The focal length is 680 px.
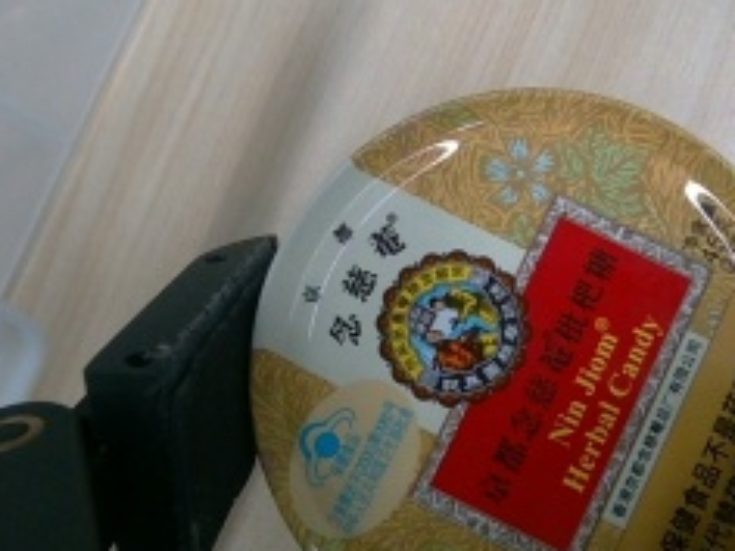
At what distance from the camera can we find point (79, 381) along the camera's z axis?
15.2cm

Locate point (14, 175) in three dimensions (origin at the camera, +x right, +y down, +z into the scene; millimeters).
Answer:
(-75, -22, 157)

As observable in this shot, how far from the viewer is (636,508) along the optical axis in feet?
0.249

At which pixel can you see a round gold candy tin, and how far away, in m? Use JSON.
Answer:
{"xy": [537, 331], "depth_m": 0.076}

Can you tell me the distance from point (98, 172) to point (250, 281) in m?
0.082

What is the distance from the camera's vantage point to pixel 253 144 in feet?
0.499

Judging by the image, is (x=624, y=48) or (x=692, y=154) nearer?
(x=692, y=154)

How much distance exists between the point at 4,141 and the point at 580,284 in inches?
5.30

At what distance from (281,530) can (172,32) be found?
0.361 ft

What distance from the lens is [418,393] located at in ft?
0.259

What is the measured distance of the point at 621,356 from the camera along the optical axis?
0.075 meters

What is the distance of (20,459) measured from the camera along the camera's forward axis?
0.066m

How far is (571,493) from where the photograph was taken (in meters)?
0.077

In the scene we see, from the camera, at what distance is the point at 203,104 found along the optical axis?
0.154 m

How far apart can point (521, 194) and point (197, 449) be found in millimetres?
45

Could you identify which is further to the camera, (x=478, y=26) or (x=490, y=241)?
(x=478, y=26)

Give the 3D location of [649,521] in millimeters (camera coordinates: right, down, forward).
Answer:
(33, 29, 76)

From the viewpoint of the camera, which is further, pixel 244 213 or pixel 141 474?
pixel 244 213
